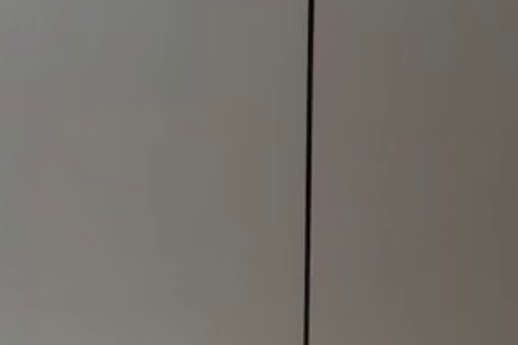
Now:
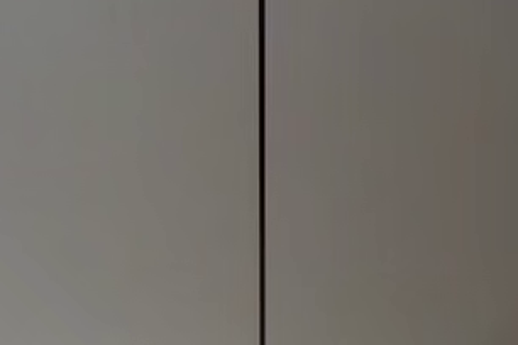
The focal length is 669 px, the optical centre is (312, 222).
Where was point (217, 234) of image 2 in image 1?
[263, 269]
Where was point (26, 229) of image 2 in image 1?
[76, 261]
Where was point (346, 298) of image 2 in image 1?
[390, 334]
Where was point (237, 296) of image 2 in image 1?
[282, 331]
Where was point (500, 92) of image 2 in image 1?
out of view
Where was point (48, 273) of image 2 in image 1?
[96, 305]
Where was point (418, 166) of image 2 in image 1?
[465, 204]
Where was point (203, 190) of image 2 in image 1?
[251, 225]
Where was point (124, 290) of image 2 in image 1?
[170, 322]
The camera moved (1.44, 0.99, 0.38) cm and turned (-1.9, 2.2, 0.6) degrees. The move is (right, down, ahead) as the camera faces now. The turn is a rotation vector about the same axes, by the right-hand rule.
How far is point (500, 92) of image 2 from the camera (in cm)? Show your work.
In image 1: out of view, so can't triangulate
Estimated depth ~ 45.2 cm
